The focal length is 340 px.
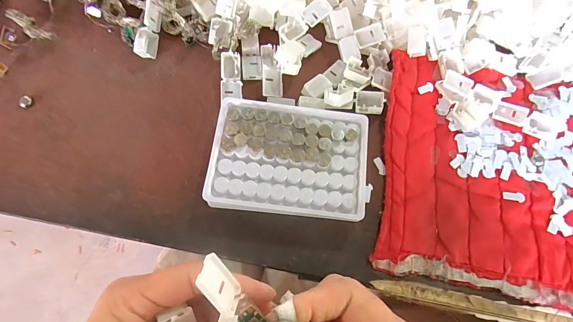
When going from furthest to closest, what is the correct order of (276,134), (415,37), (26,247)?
(26,247) > (415,37) > (276,134)

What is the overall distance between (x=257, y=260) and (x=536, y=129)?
0.282 meters

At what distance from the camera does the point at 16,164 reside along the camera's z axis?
30.3 centimetres

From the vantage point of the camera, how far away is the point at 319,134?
0.957 ft

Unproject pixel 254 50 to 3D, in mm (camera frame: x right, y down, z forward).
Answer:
(-33, -111, 340)

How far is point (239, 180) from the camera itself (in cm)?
27.9

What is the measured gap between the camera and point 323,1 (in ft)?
1.105

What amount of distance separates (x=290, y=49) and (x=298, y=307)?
23.7cm

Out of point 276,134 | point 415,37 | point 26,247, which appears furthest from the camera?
point 26,247

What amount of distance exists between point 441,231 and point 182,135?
0.243 metres

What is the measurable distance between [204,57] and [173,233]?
0.176 m

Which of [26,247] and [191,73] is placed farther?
[26,247]

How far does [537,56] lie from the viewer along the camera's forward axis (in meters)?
0.343

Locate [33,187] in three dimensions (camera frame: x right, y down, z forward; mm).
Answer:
(-218, 23, 292)

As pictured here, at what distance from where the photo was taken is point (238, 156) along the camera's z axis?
0.288 metres

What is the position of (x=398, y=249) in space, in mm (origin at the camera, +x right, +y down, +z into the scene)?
(92, 73, 279)

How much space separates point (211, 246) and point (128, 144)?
0.413 ft

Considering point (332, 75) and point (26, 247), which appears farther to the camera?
point (26, 247)

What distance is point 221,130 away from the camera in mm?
292

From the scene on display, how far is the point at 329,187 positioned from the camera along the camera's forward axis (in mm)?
283

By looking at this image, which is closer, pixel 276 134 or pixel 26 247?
pixel 276 134

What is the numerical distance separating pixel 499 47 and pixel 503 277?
0.753 feet

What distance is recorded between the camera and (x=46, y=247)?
0.966 m
